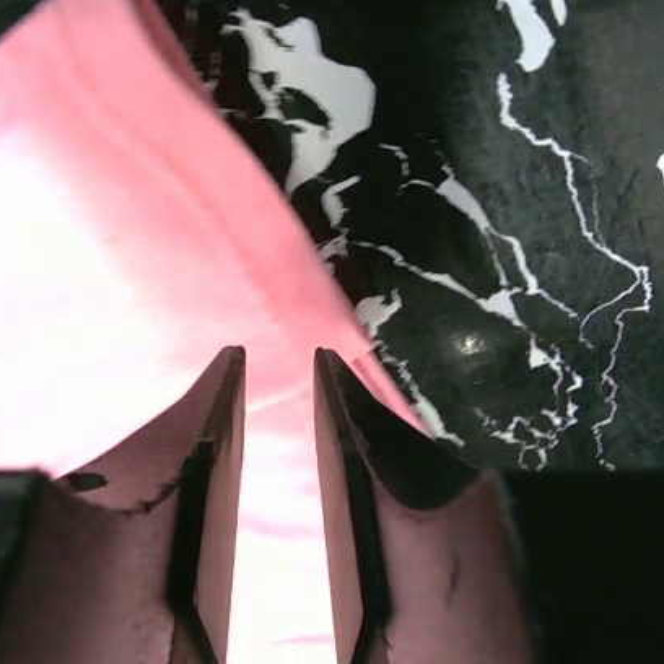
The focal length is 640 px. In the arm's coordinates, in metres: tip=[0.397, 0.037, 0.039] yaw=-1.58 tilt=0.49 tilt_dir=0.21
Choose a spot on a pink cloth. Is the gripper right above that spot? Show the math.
Pink cloth: pixel (23, 272)
Going straight down, the gripper lands at: (289, 312)
Offset right in the image ≈ -0.074 m
Offset up in the image ≈ 0.009 m
Image right, in the arm's axes = (cos(yaw), sin(yaw)) = (cos(-1.58), sin(-1.58)) = (-0.009, -1.000)
Image up, in the arm's axes = (-sin(yaw), cos(yaw)) = (1.000, -0.009)
Move = offset right * image right + offset up * image up = -0.074 * (-0.009, -1.000) + 0.009 * (1.000, -0.009) = (0.010, 0.074) m
Goal = tip + move = (0.397, 0.037) + (0.010, 0.074) = (0.407, 0.111) m
Distance to move = sqrt(0.010^2 + 0.074^2) = 0.075 m
Lined up (within 0.02 m)? 0.075 >= 0.02, so no
